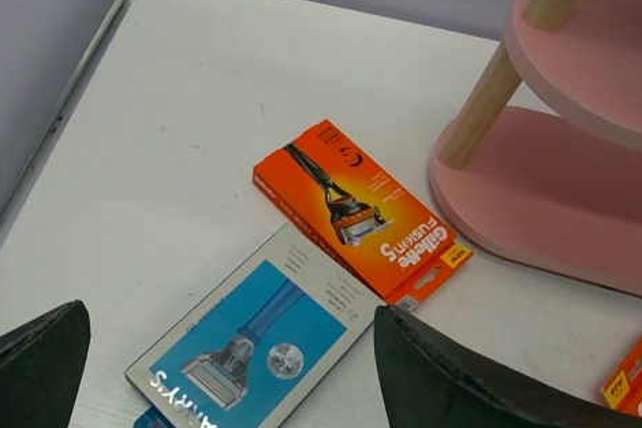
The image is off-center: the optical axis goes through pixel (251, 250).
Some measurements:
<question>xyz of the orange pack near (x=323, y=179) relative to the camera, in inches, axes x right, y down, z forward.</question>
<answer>(2.7, -2.6, 20.0)</answer>
